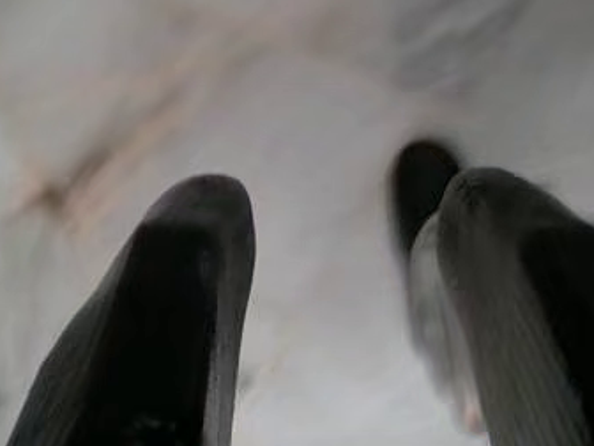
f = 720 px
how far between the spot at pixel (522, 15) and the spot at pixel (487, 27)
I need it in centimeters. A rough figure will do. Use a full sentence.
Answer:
The real-world distance between the spot at pixel (522, 15) and the spot at pixel (487, 27) is approximately 3 cm.
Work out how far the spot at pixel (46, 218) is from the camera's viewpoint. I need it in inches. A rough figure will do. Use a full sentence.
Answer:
The spot at pixel (46, 218) lies at roughly 28 in from the camera.
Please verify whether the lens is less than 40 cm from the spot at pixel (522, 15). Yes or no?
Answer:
no
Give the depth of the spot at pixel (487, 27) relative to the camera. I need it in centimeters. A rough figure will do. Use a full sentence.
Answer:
The estimated depth of the spot at pixel (487, 27) from the camera is 60 cm.
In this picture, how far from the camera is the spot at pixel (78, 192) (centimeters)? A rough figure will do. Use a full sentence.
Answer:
The camera sees the spot at pixel (78, 192) at a depth of 70 cm.
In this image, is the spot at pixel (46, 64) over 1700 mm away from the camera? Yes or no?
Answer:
no
